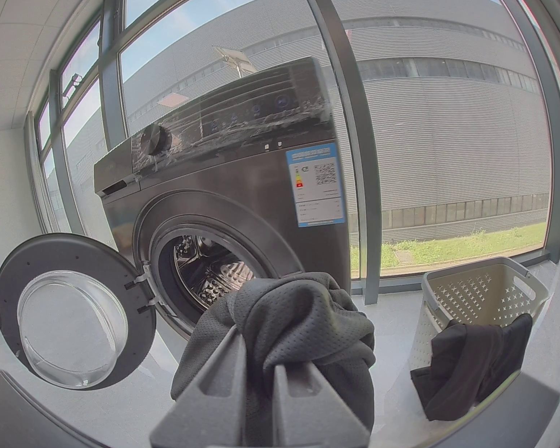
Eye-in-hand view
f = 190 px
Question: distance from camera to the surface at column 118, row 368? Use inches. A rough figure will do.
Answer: 12

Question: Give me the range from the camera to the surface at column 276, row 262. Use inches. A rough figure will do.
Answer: 12

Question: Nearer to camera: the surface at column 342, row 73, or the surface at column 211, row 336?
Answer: surface at column 211, row 336

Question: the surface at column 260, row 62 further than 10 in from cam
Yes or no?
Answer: yes

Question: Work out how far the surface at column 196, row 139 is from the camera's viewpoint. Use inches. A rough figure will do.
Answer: 10

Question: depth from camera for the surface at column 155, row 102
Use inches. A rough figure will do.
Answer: 37

